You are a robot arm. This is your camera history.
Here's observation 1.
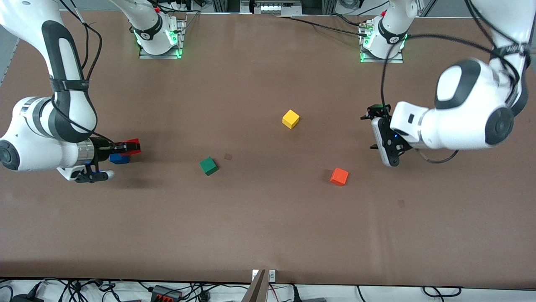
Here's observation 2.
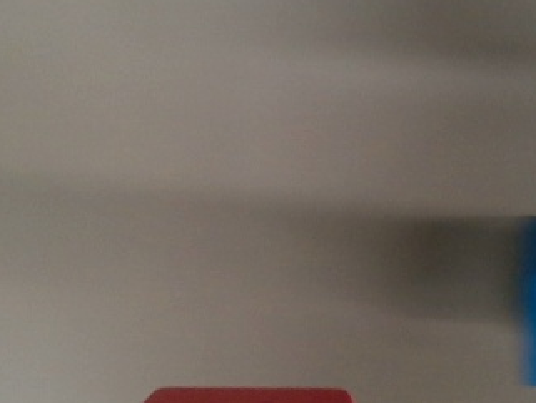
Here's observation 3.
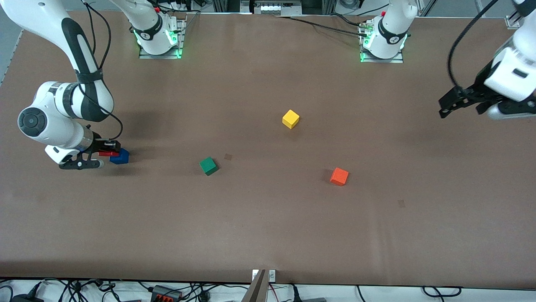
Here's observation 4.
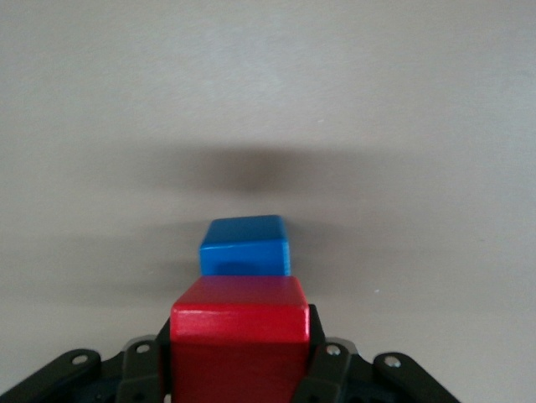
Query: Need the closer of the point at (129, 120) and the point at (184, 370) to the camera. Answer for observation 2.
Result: the point at (129, 120)
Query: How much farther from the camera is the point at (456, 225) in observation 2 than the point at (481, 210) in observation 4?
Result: 3.7 centimeters
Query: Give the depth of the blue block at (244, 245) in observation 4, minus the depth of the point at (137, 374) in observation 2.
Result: -17.1 centimeters
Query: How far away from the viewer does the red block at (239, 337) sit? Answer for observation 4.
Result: 11.7 centimeters
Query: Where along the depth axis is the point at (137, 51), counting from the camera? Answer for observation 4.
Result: 19.6 centimeters
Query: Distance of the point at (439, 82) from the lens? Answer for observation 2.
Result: 24.8 centimeters
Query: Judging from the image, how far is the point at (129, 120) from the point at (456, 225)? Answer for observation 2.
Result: 14.9 centimeters
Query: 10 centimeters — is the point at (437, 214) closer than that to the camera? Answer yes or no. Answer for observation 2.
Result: no
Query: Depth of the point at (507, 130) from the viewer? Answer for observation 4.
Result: 21.8 centimeters
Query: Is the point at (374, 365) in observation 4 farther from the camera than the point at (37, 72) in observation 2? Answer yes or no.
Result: no
